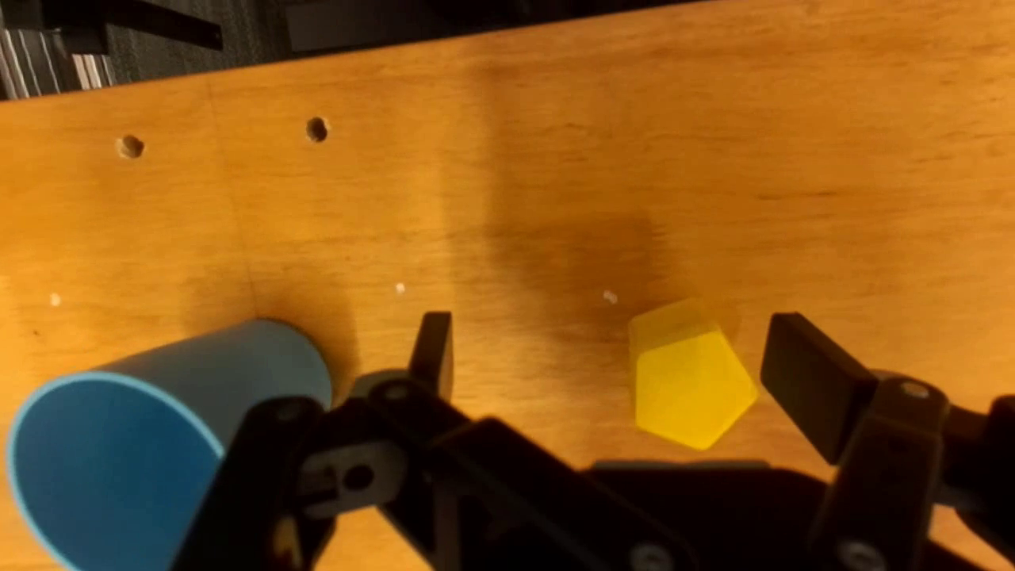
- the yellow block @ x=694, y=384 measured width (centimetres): 3
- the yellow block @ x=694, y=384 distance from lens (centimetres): 17
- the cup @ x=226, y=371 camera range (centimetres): 19
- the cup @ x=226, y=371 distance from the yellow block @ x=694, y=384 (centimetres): 14
